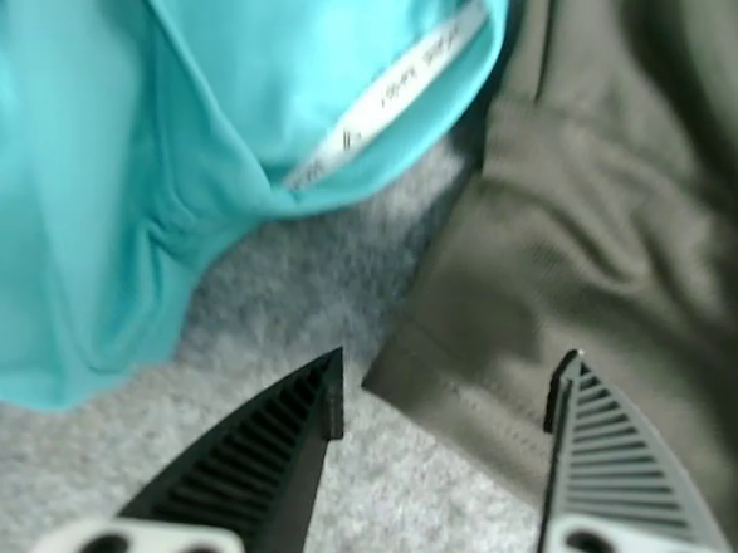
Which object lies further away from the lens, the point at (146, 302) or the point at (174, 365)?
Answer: That would be the point at (174, 365).
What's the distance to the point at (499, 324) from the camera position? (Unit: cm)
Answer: That's 14.0 centimetres.
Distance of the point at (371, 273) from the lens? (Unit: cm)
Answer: 14.2 centimetres or so.
